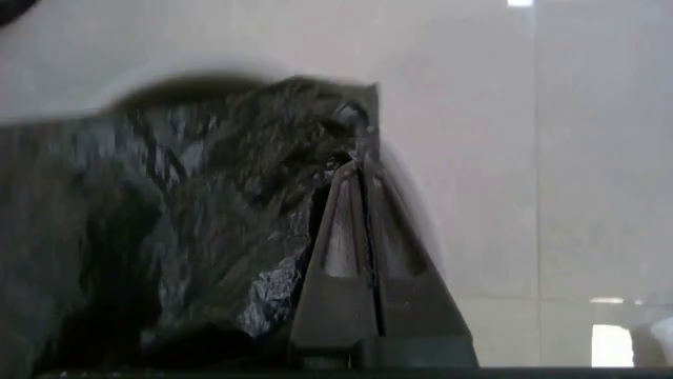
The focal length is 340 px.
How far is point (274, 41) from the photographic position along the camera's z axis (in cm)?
46.8

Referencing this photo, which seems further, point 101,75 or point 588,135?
point 101,75

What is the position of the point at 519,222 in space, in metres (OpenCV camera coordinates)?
(0.210, 0.040, 0.388)

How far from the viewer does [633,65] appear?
0.38 meters

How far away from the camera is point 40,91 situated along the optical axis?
20.47 inches

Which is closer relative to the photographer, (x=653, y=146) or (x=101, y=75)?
(x=653, y=146)

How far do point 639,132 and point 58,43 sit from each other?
78.3cm

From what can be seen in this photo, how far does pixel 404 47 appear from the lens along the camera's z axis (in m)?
0.43

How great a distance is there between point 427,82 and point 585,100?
17.5 cm

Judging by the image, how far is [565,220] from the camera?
378 millimetres

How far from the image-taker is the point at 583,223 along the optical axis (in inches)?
14.75

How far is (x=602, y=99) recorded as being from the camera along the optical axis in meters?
0.38

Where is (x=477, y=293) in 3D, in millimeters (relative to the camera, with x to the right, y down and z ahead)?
(164, 122, 392)

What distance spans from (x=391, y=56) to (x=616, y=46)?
0.815ft

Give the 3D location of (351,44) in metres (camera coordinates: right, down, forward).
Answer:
(0.021, -0.184, 0.443)

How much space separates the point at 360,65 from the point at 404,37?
65 millimetres

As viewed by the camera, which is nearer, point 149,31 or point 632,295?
point 632,295

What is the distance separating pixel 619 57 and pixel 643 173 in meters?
0.13

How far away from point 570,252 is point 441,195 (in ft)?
0.49

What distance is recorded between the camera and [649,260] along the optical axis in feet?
1.18

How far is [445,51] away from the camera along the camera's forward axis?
41.8 cm
